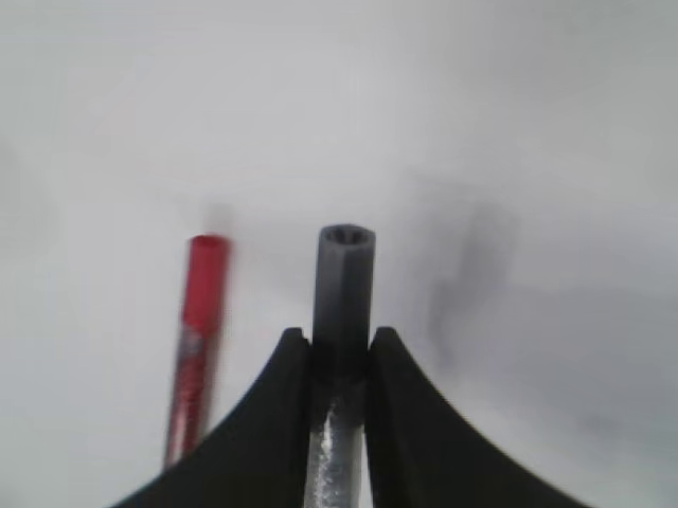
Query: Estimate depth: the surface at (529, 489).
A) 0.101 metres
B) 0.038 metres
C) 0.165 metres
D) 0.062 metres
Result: D
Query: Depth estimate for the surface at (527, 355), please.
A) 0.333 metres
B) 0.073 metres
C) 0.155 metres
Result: C
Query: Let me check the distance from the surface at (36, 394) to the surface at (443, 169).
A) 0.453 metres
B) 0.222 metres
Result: B
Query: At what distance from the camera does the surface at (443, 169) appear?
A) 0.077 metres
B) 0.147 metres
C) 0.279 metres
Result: B
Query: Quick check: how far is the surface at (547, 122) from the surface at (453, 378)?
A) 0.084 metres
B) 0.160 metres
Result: A
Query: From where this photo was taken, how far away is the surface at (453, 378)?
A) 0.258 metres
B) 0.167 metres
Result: B
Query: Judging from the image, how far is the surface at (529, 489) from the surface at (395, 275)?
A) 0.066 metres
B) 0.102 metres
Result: B
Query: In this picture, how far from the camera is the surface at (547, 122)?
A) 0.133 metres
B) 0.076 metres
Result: A
